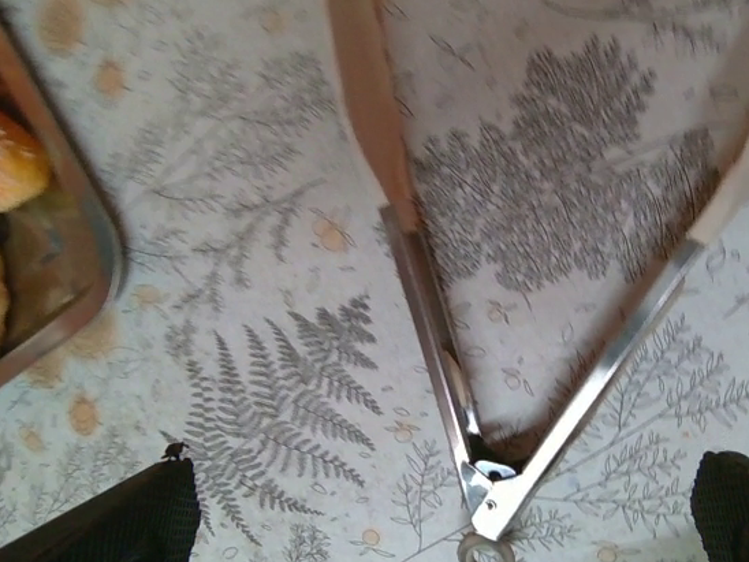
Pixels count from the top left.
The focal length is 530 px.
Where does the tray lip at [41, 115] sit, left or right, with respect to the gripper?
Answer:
left
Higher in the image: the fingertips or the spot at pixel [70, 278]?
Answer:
the spot at pixel [70, 278]
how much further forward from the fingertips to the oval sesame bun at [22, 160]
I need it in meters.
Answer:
0.175
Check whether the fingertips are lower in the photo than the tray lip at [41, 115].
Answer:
yes
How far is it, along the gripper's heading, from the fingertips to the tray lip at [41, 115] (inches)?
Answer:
7.6
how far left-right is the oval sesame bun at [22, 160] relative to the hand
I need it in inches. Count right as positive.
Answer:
-7.6
